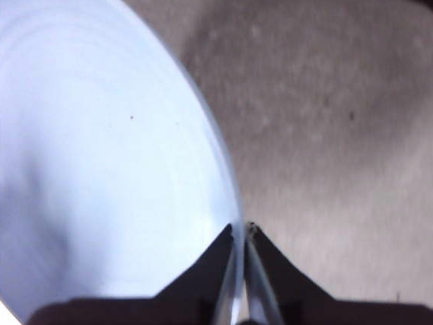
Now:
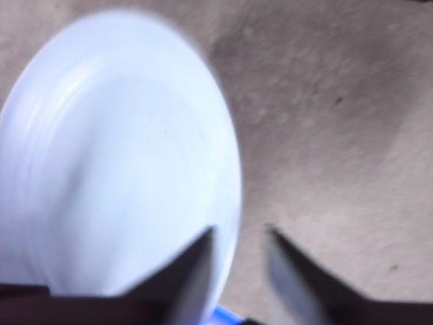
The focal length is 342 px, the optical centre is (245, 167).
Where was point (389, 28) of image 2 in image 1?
[412, 42]
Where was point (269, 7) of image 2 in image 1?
[281, 5]
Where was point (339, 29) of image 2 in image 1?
[358, 38]
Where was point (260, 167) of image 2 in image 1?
[260, 181]
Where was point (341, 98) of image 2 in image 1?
[354, 114]
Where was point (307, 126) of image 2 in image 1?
[314, 141]
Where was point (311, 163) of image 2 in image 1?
[316, 180]
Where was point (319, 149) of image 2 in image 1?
[326, 167]
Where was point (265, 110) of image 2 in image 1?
[269, 120]
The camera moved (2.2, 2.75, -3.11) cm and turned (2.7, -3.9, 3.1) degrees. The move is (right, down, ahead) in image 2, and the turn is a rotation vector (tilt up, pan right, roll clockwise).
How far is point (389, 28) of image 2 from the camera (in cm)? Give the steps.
Match in image 1: (412, 42)
Lens distortion: small
Without the rotation = (412, 42) rotated by (-2.7, 3.9, -3.1) degrees = (432, 46)
Parallax in x = 432 - 389 = 43 px
Pixels from centre = 432 - 245 = 187 px
Depth = (focal length · move right - pixels from centre · move ahead) / parallax = (342 · 2.2 - 187 · (-3.11)) / 43 = (752.4 - (-581.57)) / 43 = 1333.97 / 43 = 31.0 cm
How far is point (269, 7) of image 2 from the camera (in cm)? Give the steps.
Match in image 1: (281, 5)
Lens distortion: small
Without the rotation = (281, 5) rotated by (-2.7, 3.9, -3.1) degrees = (295, 21)
Parallax in x = 295 - 269 = 26 px
Pixels from centre = 295 - 245 = 50 px
Depth = (focal length · move right - pixels from centre · move ahead) / parallax = (342 · 2.2 - 50 · (-3.11)) / 26 = (752.4 - (-155.5)) / 26 = 907.9 / 26 = 34.9 cm
